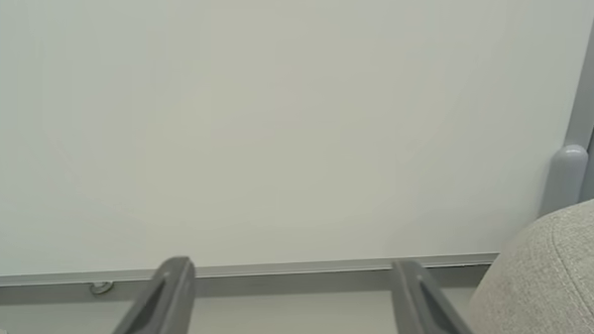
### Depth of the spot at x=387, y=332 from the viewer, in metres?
0.65 metres.

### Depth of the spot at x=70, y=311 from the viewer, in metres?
0.74 metres.

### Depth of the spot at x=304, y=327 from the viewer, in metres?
0.67 metres.

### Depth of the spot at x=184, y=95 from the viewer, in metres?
0.57 metres.

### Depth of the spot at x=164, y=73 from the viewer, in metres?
0.55 metres.

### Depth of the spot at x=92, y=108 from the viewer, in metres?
0.57 metres.

